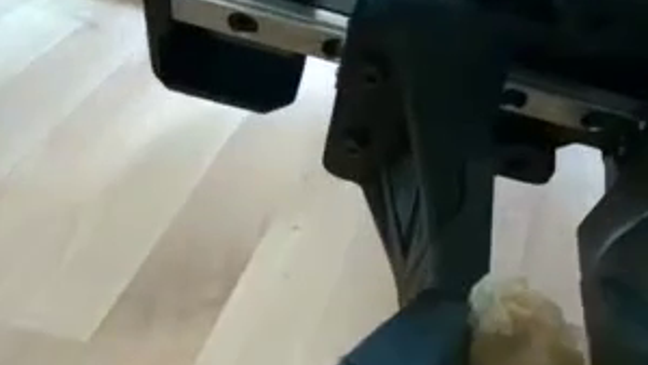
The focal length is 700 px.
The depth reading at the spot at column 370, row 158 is 164 mm.
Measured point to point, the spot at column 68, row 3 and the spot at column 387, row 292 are 347 mm apart.
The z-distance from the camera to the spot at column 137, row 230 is 396 mm.
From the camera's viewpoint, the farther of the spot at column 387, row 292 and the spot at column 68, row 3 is the spot at column 68, row 3.
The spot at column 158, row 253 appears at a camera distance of 384 mm.
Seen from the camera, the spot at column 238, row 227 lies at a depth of 400 mm.
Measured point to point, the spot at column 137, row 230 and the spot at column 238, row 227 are 51 mm apart.
